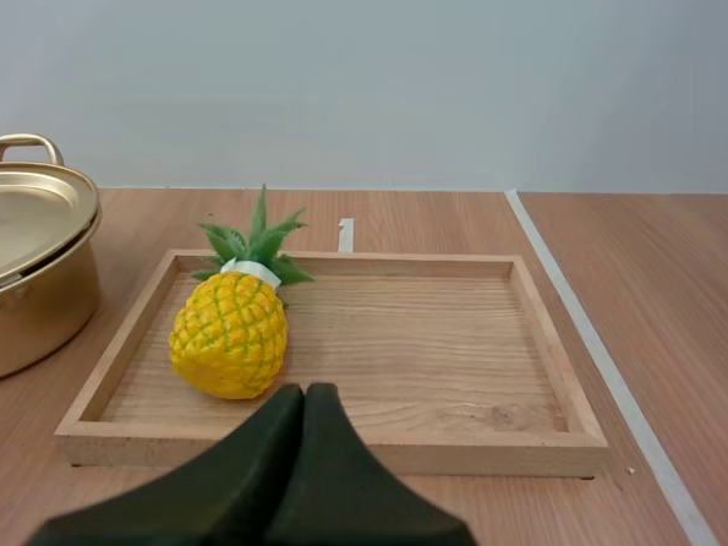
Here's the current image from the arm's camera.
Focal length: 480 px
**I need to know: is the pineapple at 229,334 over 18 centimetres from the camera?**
Yes

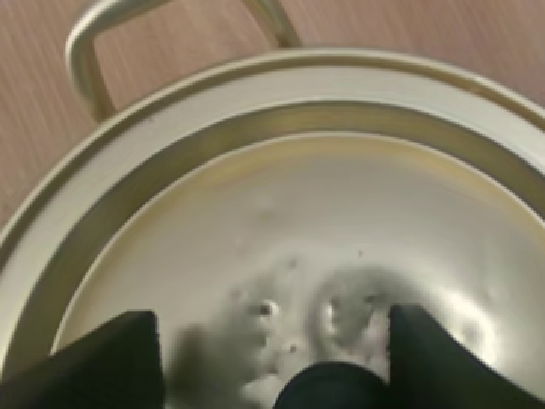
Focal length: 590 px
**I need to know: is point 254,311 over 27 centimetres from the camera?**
No

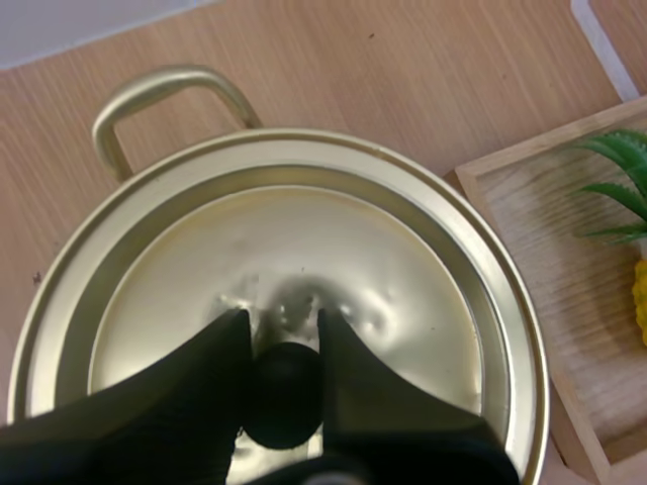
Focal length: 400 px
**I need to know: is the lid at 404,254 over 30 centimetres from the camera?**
No

